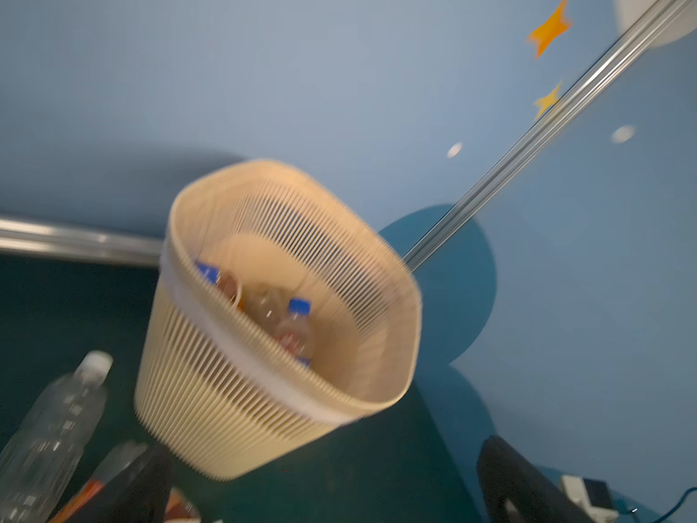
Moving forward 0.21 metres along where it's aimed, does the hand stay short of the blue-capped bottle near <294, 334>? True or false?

True.

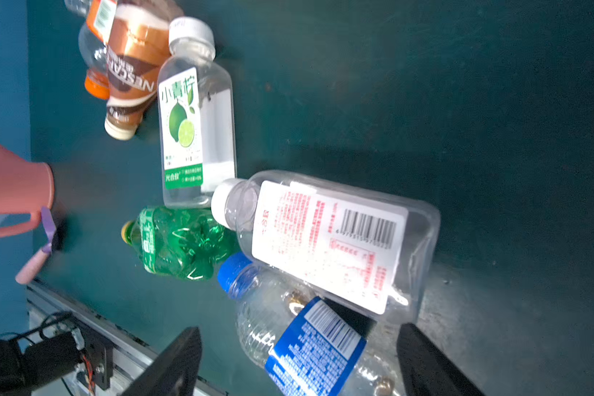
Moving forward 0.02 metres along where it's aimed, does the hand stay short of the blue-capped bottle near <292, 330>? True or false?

True.

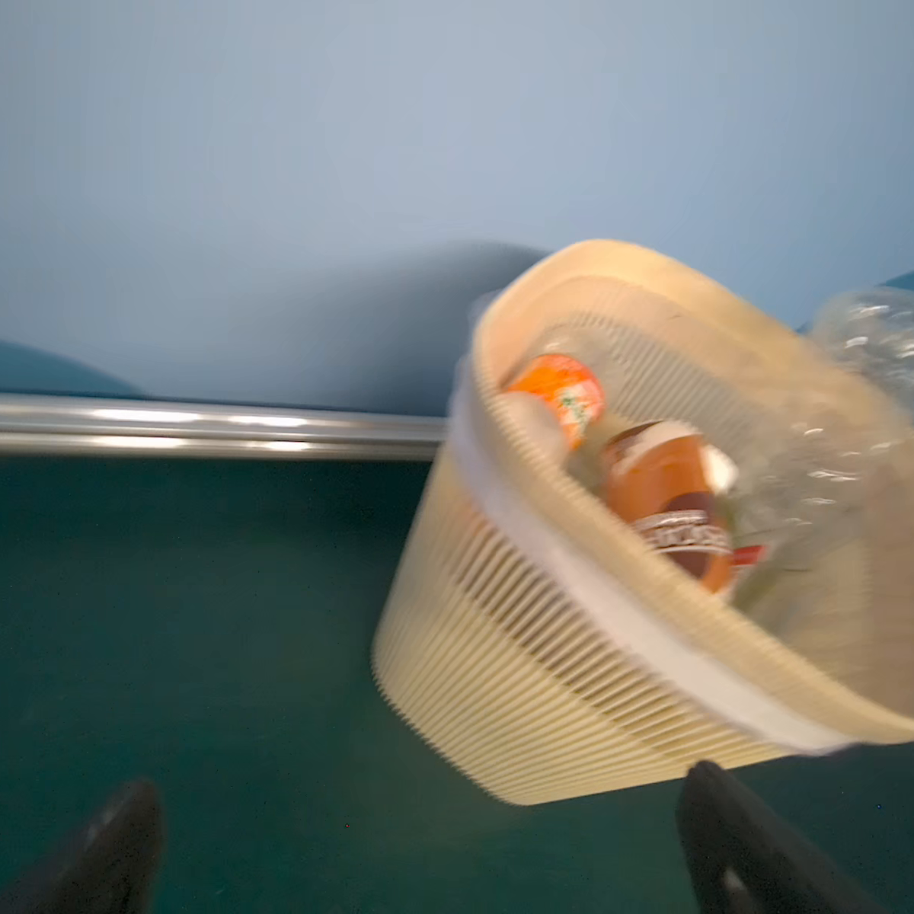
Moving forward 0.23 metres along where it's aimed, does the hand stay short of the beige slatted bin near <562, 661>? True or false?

False.

